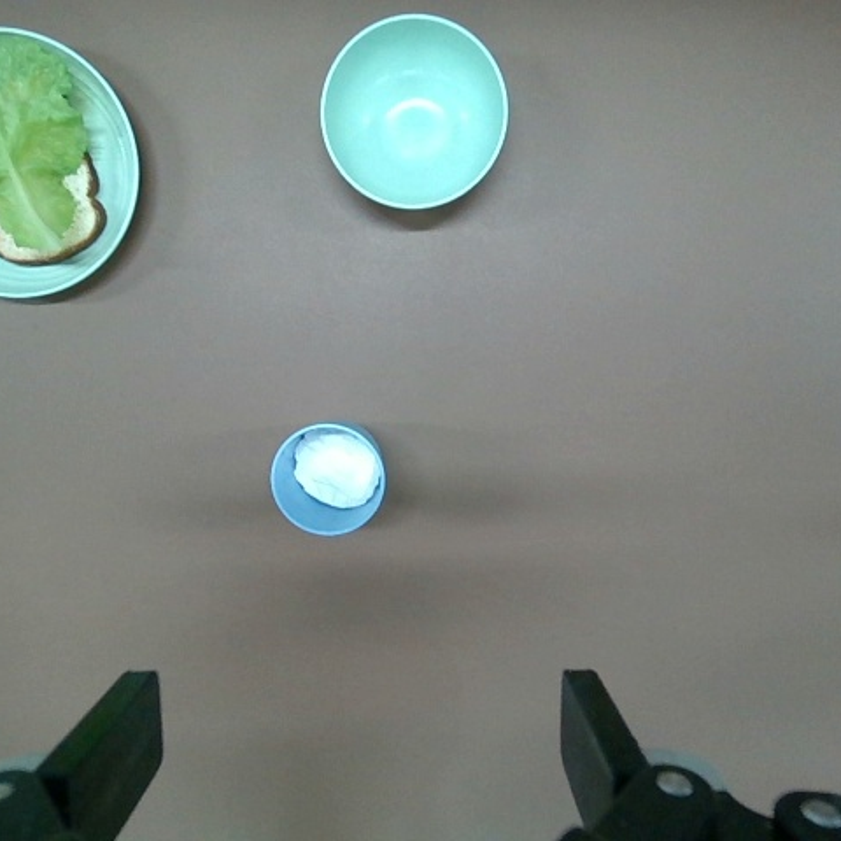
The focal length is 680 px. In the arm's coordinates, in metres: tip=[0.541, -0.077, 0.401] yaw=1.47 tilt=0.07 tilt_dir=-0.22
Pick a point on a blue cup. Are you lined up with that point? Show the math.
Blue cup: at (325, 521)
Where the gripper would land: (398, 425)
Offset right in the picture ≈ -0.060 m
Offset up in the picture ≈ -0.071 m
Picture right, in the arm's axes = (cos(yaw), sin(yaw)) = (cos(1.47), sin(1.47)) = (0.101, 0.995)
Picture up, in the arm's axes = (-sin(yaw), cos(yaw)) = (-0.995, 0.101)
Move = offset right × picture right + offset up × picture up = -0.060 × (0.101, 0.995) + (-0.071) × (-0.995, 0.101) = (0.065, -0.067) m
Target = tip + move = (0.541, -0.077) + (0.065, -0.067) = (0.606, -0.144) m
Distance to move = √(0.065² + (-0.067)²) = 0.093 m
Lined up (within 0.02 m)? 0.093 ≥ 0.02, so no
